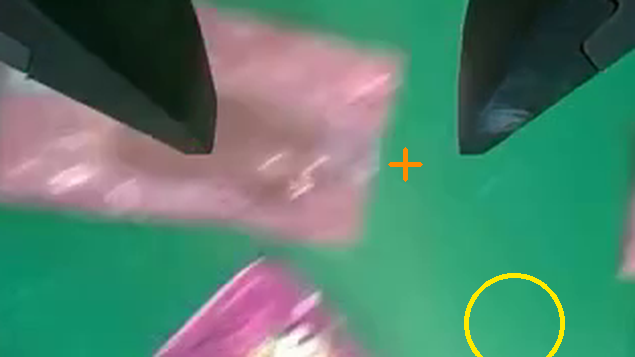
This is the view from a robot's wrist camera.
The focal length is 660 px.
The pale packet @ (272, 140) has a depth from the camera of 20.7 cm.
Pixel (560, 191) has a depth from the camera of 24.2 cm.
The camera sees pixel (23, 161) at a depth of 18.7 cm.
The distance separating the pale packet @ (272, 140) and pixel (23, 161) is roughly 6.9 cm.
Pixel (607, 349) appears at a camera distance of 25.7 cm.
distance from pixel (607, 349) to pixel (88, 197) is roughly 20.4 cm
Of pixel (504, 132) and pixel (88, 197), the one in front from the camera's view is pixel (504, 132).
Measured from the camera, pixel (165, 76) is 9.3 cm away.
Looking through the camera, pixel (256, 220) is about 20.9 cm away.
